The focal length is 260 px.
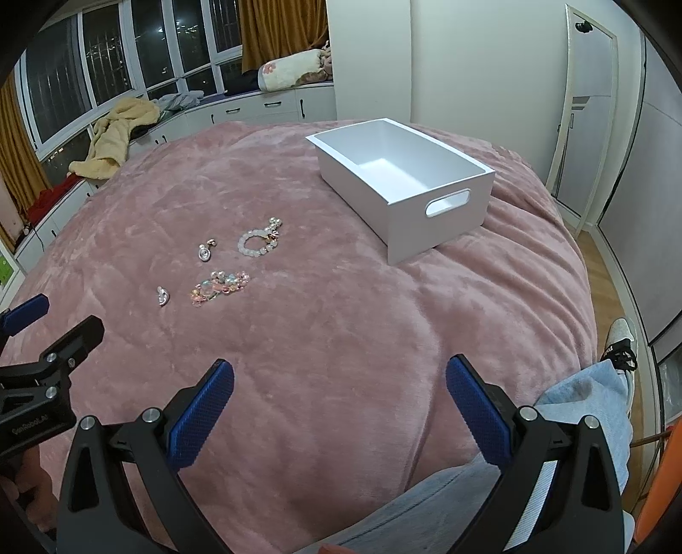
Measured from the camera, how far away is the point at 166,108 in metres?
1.428

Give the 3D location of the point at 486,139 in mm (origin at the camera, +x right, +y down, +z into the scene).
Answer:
(779, -772, 1083)

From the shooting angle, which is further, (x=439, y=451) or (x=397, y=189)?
(x=397, y=189)

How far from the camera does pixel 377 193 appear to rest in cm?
28.6

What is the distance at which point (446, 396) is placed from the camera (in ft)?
0.724

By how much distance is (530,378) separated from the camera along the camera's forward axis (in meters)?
0.195

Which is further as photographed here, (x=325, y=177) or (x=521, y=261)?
(x=325, y=177)

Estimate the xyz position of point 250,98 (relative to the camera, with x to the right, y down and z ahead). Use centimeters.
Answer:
(-64.1, -131.1, 142.8)

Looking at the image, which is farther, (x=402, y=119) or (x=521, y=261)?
(x=402, y=119)

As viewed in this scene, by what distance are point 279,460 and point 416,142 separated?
0.509 meters

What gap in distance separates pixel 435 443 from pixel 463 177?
36.0cm

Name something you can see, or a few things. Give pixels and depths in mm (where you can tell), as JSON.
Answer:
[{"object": "white box", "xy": [439, 200]}, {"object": "pink blanket", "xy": [341, 323], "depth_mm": 284}]

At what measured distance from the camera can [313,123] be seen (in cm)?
75.9

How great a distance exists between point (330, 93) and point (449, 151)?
1.384m

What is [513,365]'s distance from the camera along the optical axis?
20.6 cm

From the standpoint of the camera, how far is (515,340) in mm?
221

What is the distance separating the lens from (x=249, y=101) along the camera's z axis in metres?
1.447

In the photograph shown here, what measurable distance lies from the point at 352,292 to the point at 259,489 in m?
0.241
